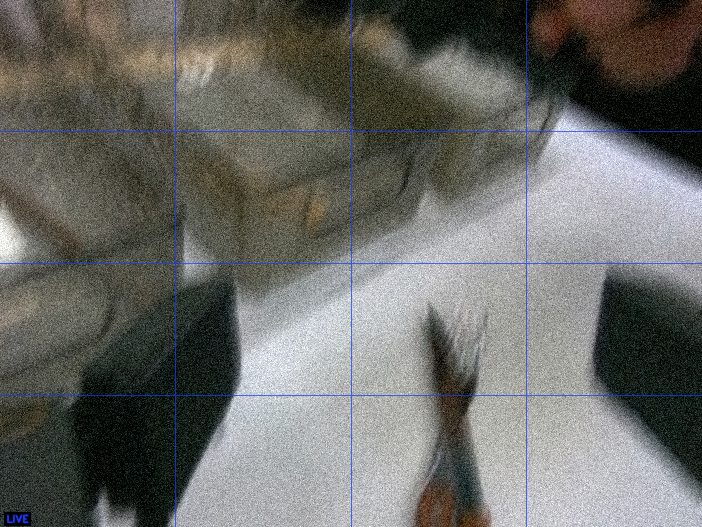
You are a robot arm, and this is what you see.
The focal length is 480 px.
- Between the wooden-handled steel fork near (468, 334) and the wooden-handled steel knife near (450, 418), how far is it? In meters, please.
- 0.062 m
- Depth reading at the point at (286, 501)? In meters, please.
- 0.195 m
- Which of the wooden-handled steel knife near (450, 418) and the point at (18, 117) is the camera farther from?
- The point at (18, 117)
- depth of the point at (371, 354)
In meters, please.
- 0.254 m
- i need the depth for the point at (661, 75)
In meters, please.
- 0.222 m
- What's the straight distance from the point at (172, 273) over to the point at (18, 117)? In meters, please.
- 0.230 m
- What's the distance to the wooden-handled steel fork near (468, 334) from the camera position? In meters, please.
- 0.273 m
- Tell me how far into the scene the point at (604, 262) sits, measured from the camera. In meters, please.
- 0.347 m
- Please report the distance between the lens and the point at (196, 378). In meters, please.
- 0.081 m
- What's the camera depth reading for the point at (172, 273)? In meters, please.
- 0.206 m
